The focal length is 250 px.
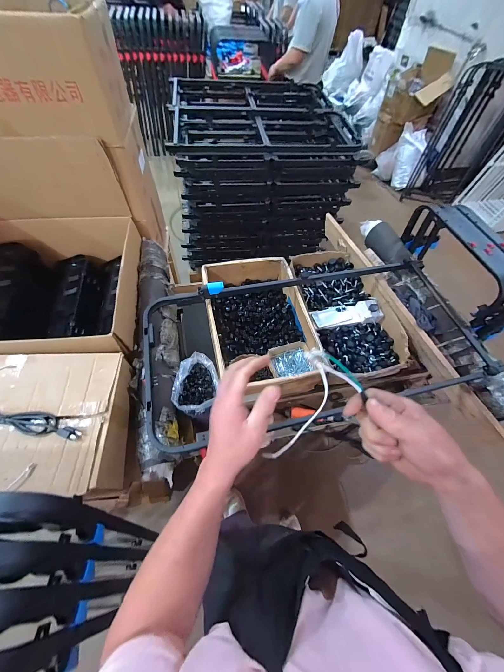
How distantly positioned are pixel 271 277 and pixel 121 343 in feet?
2.120

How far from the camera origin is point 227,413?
334mm

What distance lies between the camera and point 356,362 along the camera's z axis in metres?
0.938

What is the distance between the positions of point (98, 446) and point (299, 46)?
2.730 metres

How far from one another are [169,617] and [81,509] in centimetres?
35.3

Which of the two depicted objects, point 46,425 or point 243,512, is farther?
point 243,512

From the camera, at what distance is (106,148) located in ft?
2.491

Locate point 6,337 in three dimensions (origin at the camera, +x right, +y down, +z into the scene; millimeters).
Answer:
(-794, 5, 817)

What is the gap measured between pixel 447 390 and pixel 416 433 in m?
0.813

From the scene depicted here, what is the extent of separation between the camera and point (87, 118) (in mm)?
708

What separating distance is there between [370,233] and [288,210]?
126.3 centimetres

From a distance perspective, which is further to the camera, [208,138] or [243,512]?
[208,138]

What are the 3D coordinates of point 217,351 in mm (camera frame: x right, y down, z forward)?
(-108, 47, 791)

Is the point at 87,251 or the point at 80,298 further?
the point at 87,251

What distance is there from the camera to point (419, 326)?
895 mm

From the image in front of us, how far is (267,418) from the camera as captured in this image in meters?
0.334

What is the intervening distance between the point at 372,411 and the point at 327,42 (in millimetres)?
2807

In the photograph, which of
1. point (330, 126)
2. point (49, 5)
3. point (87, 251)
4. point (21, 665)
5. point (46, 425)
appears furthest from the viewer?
point (330, 126)

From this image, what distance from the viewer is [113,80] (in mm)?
725

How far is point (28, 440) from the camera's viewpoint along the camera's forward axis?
60.2cm

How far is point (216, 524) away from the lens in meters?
0.357

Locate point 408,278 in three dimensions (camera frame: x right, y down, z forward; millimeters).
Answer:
(624, -231, 1007)

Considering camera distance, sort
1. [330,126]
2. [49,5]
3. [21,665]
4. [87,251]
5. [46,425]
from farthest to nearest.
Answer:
1. [330,126]
2. [87,251]
3. [49,5]
4. [46,425]
5. [21,665]
